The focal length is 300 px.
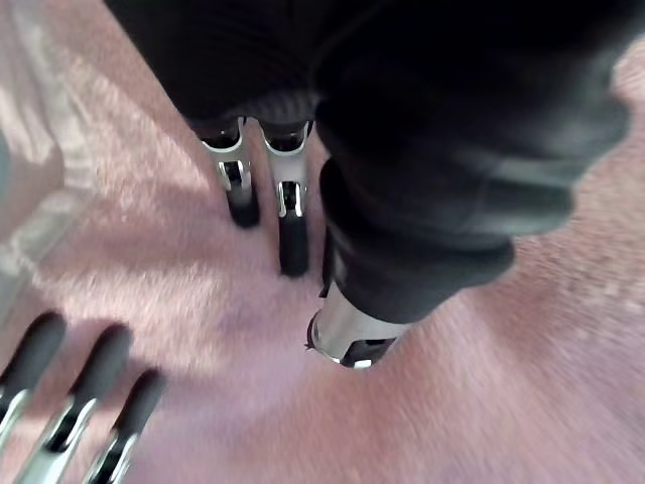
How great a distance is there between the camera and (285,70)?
7.2 centimetres

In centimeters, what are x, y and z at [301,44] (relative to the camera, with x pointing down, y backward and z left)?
(-4.6, -6.7, 0.6)

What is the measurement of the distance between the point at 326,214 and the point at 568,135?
1.91 inches

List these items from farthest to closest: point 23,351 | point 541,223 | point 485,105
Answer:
point 23,351, point 541,223, point 485,105

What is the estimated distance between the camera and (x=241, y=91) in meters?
0.079

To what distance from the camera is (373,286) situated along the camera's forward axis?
0.072 metres

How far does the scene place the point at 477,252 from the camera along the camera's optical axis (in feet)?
0.207

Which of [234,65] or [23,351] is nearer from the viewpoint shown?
[234,65]

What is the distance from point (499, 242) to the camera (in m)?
0.064

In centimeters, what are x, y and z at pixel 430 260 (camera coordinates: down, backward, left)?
(0.2, -6.2, -2.0)

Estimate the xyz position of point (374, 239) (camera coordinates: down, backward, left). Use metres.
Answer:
(-0.003, -0.063, -0.009)

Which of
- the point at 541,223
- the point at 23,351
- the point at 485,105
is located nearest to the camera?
the point at 485,105

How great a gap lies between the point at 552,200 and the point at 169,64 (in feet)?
0.308

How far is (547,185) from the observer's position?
0.064 m

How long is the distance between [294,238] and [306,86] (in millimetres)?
89

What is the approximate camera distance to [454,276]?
6.6 cm

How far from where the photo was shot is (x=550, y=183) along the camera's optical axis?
0.064 m

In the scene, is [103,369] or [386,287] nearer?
[386,287]

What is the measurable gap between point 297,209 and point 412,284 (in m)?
0.089

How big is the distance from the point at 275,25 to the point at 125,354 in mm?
155

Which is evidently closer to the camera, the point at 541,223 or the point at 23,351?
the point at 541,223

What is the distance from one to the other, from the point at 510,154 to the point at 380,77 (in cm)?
2.5

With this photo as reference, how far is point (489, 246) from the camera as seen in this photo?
63 millimetres
